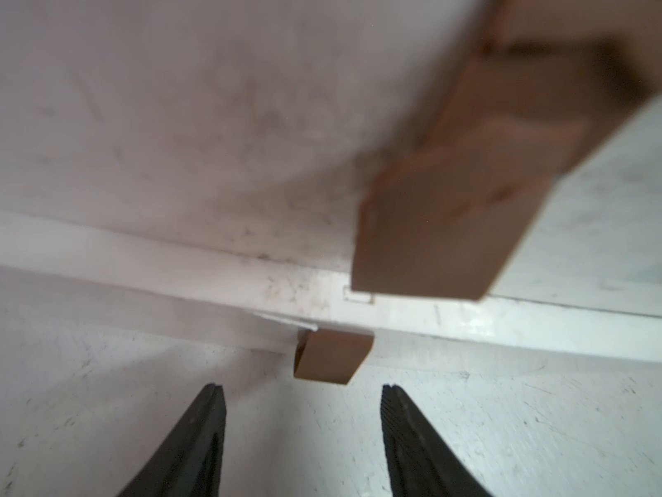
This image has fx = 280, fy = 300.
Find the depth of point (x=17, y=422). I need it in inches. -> Maybe 3.9 inches.
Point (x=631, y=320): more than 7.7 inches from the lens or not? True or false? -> False
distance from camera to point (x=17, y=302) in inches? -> Roughly 4.4 inches from the viewpoint.
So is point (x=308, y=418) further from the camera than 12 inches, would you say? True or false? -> False
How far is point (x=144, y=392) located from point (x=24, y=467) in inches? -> That's roughly 1.7 inches.
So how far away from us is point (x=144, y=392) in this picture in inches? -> About 4.5 inches.
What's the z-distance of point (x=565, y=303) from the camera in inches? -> 3.5 inches.
